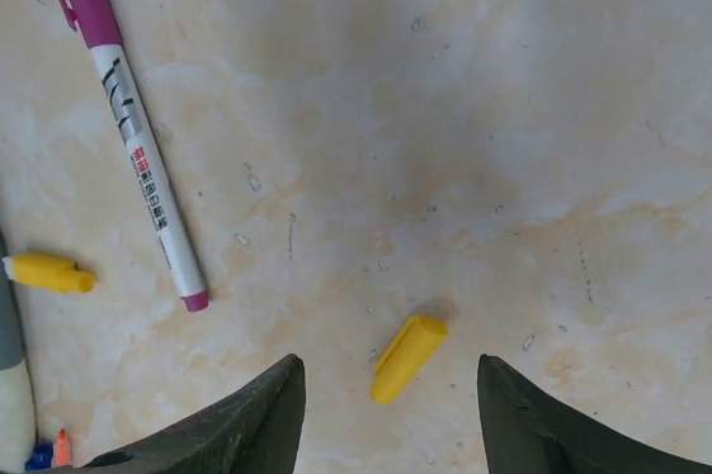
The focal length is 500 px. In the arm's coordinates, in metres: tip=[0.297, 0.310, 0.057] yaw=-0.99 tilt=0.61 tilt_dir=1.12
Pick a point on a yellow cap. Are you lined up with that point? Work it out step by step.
Yellow cap: pixel (409, 359)
Going straight down, the gripper lands at: (424, 334)
Error right in the image ≈ -0.006 m
Error up in the image ≈ -0.011 m
Image right, in the arm's axes = (cos(yaw), sin(yaw)) = (cos(-0.99), sin(-0.99)) = (0.549, -0.836)
Image up, in the arm's axes = (-sin(yaw), cos(yaw)) = (0.836, 0.549)
Move = error right · image right + error up · image up = -0.006 · (0.549, -0.836) + (-0.011) · (0.836, 0.549) = (-0.012, -0.001) m
Goal = tip + move = (0.297, 0.310) + (-0.012, -0.001) = (0.285, 0.309) m
Length of the move = √((-0.012)² + (-0.001)²) = 0.012 m
Lined up (within 0.02 m)? 0.012 < 0.02, so yes
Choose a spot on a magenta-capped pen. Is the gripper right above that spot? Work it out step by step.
Magenta-capped pen: pixel (137, 145)
Going straight down, the gripper lands at: (424, 334)
Error right in the image ≈ -0.108 m
Error up in the image ≈ 0.062 m
Image right, in the arm's axes = (cos(yaw), sin(yaw)) = (cos(-0.99), sin(-0.99)) = (0.549, -0.836)
Image up, in the arm's axes = (-sin(yaw), cos(yaw)) = (0.836, 0.549)
Move = error right · image right + error up · image up = -0.108 · (0.549, -0.836) + 0.062 · (0.836, 0.549) = (-0.007, 0.124) m
Goal = tip + move = (0.297, 0.310) + (-0.007, 0.124) = (0.290, 0.434) m
Length of the move = √((-0.007)² + 0.124²) = 0.124 m
Lined up (within 0.02 m)? 0.124 ≥ 0.02, so no
